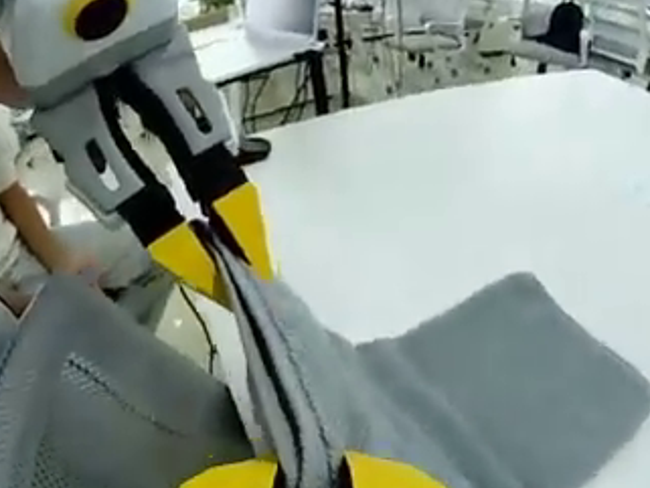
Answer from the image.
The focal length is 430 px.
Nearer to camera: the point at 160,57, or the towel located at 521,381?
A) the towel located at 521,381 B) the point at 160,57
B
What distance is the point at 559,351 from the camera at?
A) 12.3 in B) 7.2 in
A
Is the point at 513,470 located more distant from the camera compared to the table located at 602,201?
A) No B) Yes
A
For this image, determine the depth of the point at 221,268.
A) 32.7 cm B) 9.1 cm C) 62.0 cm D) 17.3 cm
D
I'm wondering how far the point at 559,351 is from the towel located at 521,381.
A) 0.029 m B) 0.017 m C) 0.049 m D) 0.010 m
C
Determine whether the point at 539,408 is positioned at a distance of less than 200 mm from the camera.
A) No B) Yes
A
